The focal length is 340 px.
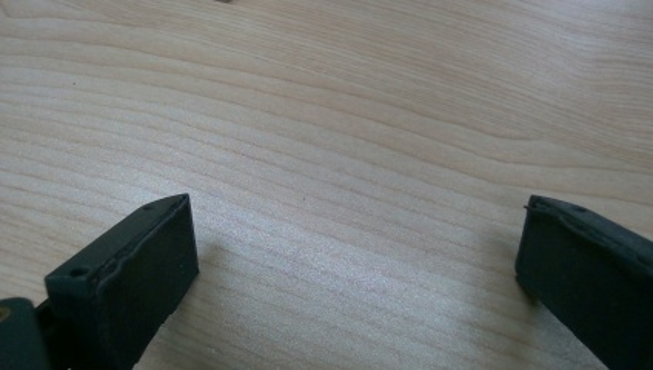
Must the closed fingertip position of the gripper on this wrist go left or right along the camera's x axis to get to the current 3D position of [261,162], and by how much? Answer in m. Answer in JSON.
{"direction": "left", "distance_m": 0.031}

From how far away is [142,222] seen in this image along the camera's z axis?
68mm

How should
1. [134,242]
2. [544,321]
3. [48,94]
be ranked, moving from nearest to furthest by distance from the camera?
[134,242], [544,321], [48,94]

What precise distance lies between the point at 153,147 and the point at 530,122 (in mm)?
133

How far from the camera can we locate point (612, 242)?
0.061m

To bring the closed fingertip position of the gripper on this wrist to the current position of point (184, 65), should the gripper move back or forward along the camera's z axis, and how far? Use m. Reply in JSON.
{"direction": "forward", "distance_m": 0.020}

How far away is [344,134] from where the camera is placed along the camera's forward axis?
117 mm

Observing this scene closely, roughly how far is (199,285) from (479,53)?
133mm

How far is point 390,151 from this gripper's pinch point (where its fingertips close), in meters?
0.022

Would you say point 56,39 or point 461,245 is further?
point 56,39

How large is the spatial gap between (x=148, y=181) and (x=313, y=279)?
0.063m

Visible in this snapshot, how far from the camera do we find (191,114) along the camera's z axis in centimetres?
12.1

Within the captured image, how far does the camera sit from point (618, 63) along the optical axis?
13.0cm

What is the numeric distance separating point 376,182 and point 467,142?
0.117 feet

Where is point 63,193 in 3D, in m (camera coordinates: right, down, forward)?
(-0.085, 0.003, 0.108)

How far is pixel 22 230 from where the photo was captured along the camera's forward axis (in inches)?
4.03

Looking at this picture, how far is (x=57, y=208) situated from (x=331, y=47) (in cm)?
11.2

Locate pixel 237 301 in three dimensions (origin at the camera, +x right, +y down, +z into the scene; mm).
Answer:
(-25, 33, 93)

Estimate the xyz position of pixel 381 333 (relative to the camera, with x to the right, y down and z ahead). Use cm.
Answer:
(1.5, 4.0, 8.9)

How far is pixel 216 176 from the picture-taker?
11.0cm

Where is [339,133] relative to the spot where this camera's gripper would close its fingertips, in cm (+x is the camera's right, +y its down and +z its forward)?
(-0.4, -2.4, 0.5)

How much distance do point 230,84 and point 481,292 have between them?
0.363 feet

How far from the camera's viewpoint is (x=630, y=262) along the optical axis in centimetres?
5.7

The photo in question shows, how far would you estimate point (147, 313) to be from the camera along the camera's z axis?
0.211ft

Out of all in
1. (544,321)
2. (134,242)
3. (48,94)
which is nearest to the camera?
(134,242)

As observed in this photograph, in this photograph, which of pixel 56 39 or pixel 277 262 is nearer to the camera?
pixel 277 262
